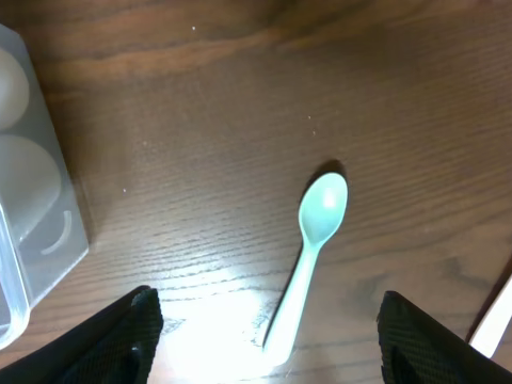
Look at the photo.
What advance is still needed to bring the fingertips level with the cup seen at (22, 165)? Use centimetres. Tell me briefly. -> The gripper's remaining advance to be level with the cup seen at (22, 165) is 11.0 cm.
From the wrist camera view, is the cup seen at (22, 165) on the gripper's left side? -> yes
